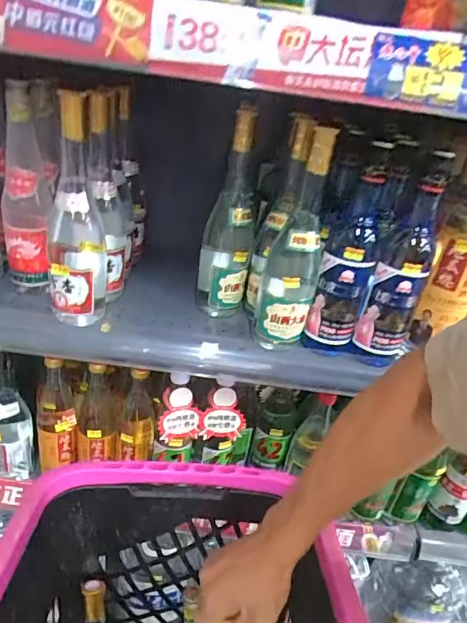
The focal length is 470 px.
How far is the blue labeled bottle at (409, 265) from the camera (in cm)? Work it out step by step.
Edges: (441, 149), (375, 355)
Actual size ≈ 26.6 cm
Size in pixels = √((441 − 375)² + (355 − 149)²) = 216 px
Depth = focal length × actual size / size in pixels = 470 × 26.6 / 216 = 57.9 cm
